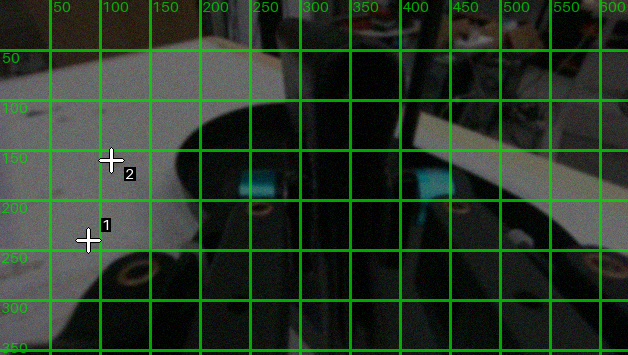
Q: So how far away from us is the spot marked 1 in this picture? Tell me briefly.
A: Maybe 217 mm.
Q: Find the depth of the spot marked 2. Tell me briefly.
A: Somewhere near 291 mm.
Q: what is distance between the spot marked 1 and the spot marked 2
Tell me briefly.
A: Straight line: 99 mm.
